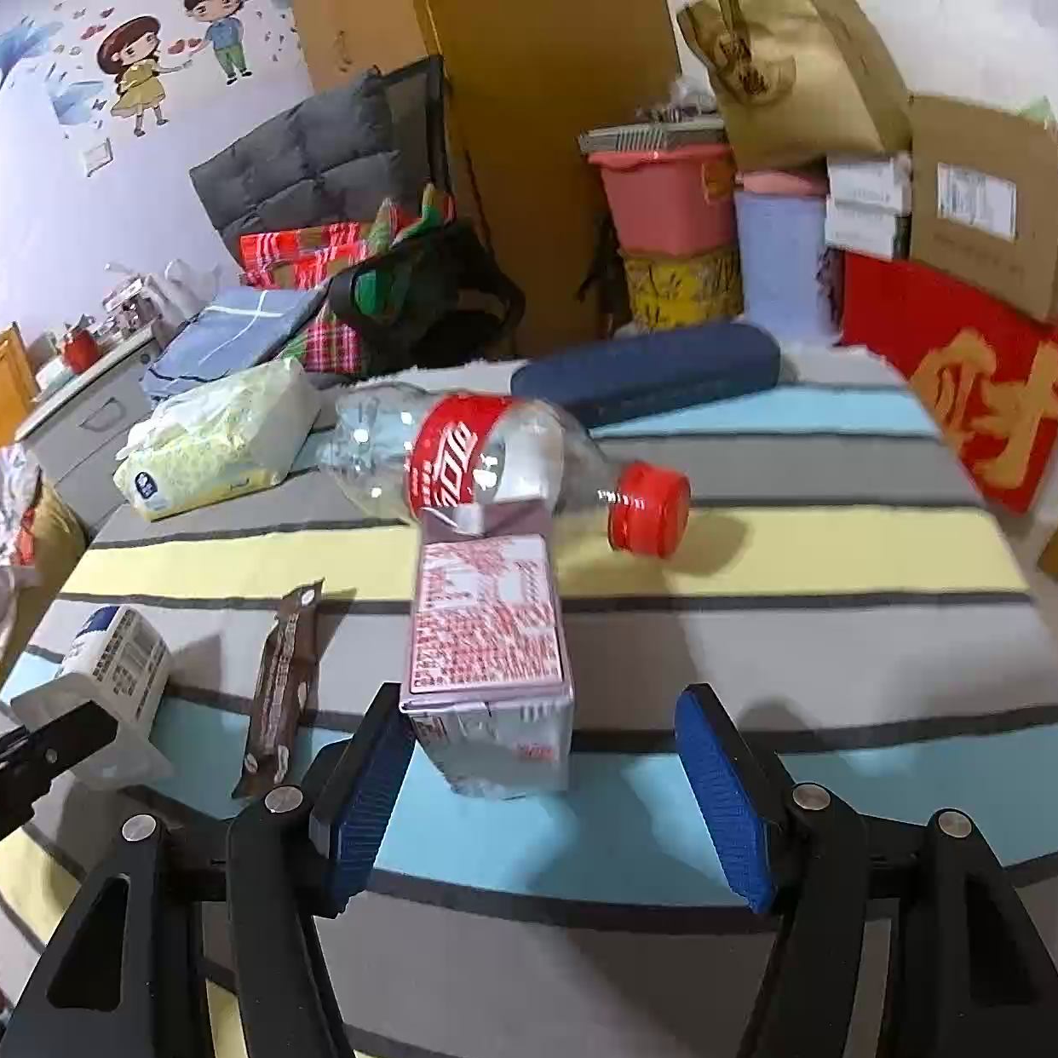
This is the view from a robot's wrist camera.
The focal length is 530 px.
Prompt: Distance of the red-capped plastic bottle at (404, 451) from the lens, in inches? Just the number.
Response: 7.3

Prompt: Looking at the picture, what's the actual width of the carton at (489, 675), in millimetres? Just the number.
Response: 34

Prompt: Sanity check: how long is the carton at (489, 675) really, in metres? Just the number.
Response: 0.079

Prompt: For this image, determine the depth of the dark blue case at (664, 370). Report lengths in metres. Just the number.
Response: 0.253

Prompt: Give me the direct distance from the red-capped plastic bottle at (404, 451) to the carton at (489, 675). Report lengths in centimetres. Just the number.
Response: 11.1

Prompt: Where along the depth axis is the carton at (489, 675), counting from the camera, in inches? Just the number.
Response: 4.1

